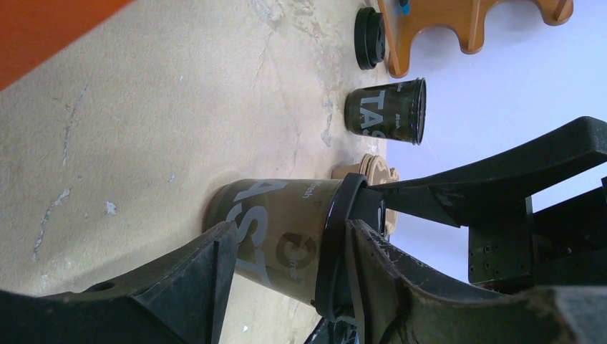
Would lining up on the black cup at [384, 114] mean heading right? yes
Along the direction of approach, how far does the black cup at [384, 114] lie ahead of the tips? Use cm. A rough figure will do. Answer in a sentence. The approach depth from the fingertips to the black cup at [384, 114] is about 24 cm.
